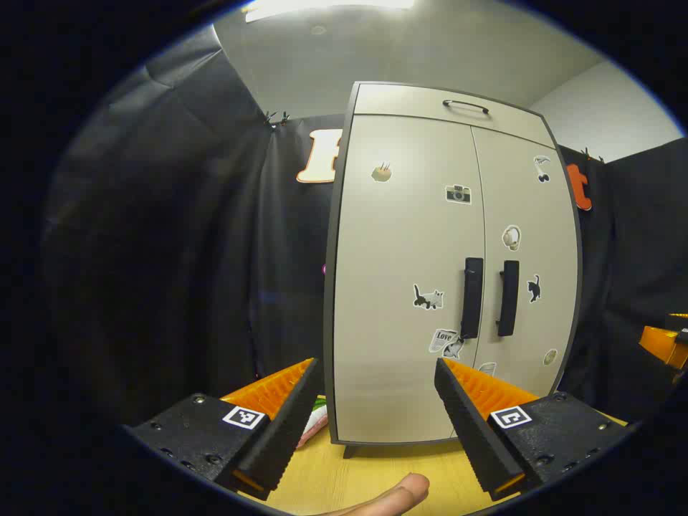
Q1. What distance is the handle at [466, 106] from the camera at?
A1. about 37.5 cm

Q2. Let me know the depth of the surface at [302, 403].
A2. about 10.2 cm

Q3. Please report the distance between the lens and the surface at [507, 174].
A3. about 35.4 cm

